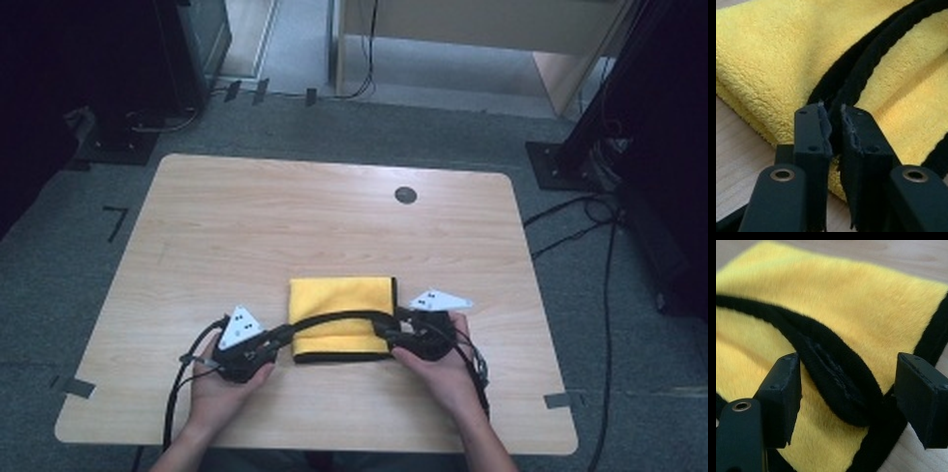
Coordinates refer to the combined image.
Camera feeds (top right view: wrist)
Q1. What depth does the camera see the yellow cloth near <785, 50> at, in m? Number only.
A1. 0.151

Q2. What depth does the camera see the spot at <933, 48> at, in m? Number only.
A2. 0.183

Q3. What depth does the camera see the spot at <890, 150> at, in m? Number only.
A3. 0.078

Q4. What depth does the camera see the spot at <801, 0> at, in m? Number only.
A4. 0.178

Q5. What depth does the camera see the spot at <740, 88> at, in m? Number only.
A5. 0.124

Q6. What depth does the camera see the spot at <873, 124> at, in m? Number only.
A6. 0.092

